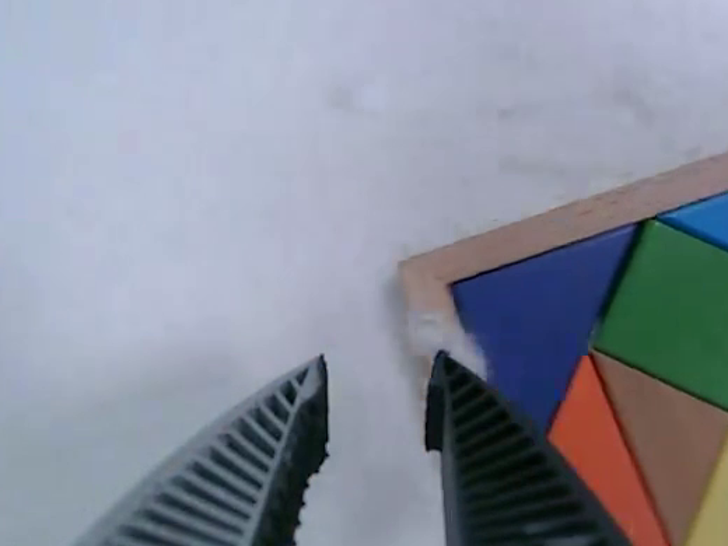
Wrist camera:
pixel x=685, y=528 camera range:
13.9 centimeters
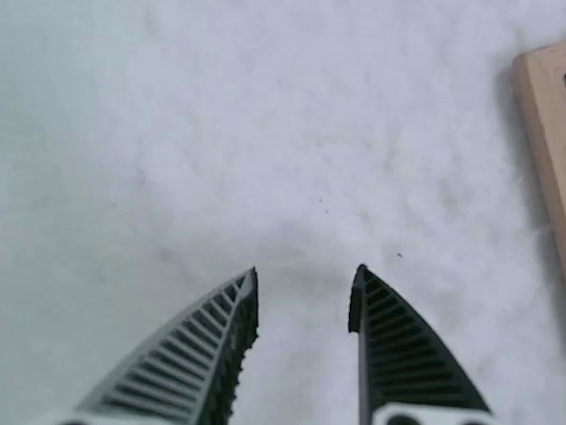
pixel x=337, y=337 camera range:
14.0 centimeters
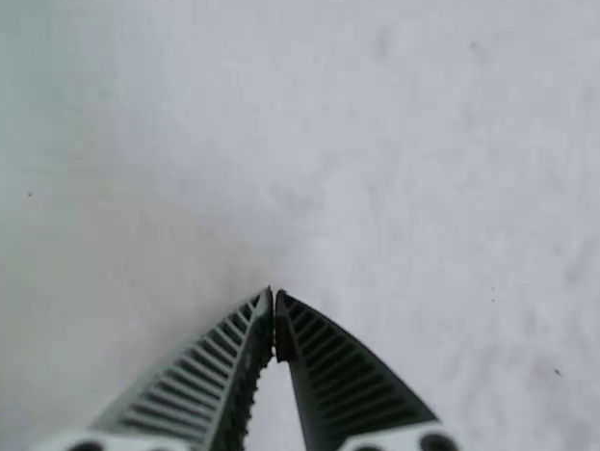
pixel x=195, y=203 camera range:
14.5 centimeters
